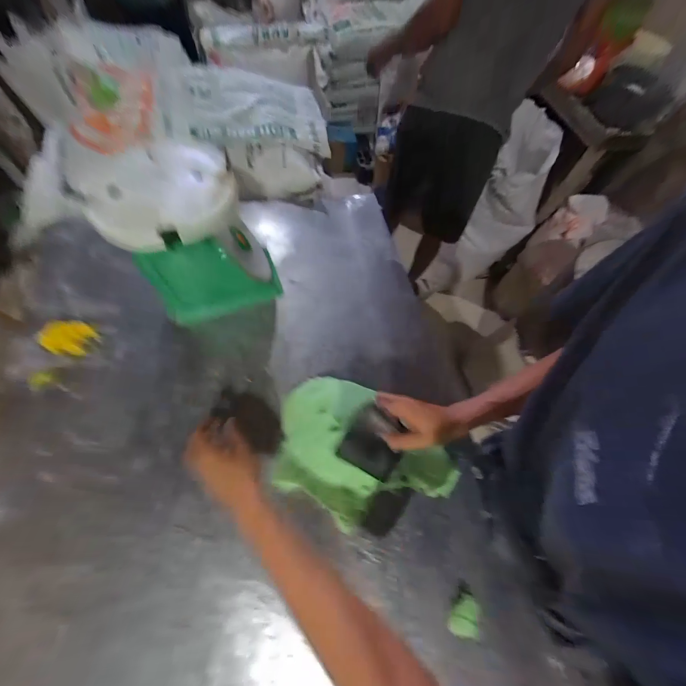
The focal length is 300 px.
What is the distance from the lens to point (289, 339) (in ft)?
2.209

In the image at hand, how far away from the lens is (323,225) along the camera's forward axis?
84.1cm

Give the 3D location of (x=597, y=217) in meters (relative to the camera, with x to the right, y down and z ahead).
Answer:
(1.084, -0.535, 1.257)

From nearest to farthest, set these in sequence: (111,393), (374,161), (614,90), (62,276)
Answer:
(111,393) → (62,276) → (614,90) → (374,161)

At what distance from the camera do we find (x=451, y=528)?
0.533 meters

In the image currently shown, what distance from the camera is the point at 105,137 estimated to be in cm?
71.2

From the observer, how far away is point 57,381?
56.9cm

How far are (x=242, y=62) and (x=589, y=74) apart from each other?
1.462 m

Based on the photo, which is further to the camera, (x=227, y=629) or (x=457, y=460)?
(x=457, y=460)

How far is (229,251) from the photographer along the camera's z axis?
574 mm

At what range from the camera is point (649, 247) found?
1065mm

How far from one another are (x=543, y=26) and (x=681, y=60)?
789mm

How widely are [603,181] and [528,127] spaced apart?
1.340 ft

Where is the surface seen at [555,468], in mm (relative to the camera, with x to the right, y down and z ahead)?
(210, 123, 291)

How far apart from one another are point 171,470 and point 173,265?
377 millimetres

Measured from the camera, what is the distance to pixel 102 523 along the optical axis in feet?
1.600

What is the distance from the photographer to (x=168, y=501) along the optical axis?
1.652 feet

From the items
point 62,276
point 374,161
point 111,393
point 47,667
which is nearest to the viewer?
point 47,667

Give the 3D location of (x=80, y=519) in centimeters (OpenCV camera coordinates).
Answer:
(-43.6, 29.2, 49.0)

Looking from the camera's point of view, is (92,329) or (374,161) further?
(374,161)

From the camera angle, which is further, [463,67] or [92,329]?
[463,67]

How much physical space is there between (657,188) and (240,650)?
1857 mm

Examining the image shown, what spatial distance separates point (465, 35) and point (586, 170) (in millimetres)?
951
